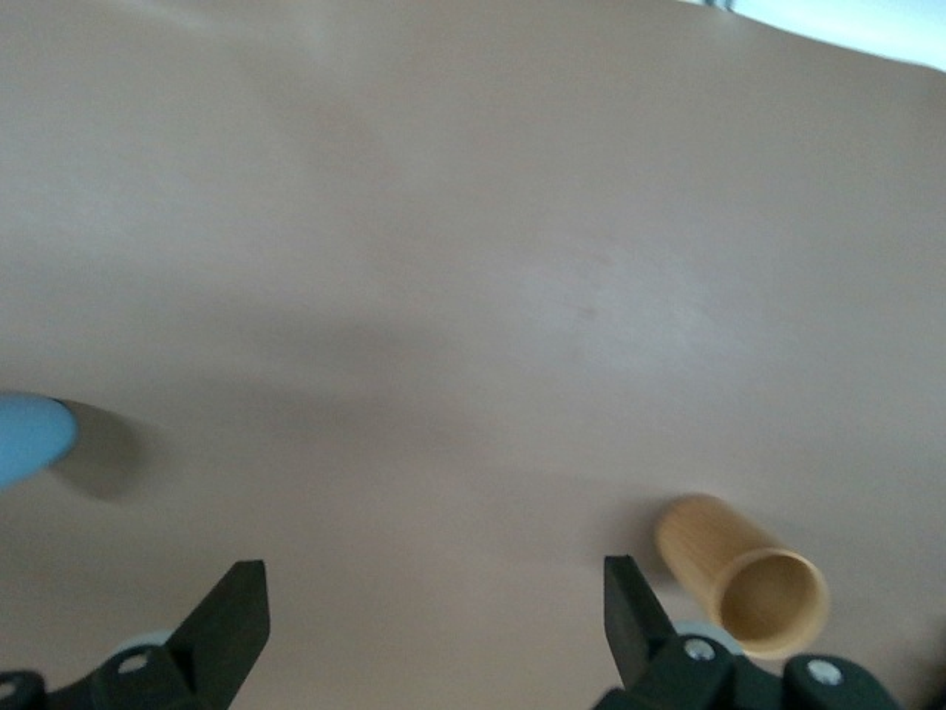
[request] For the TCP to reach the brown cup at [757, 587], what translation is needed in the TCP frame? In mm, please. Reply in plain English.
[reply] The TCP reaches the brown cup at [757, 587] after a tool-frame translation of 242 mm to the right, 161 mm down and 279 mm forward.
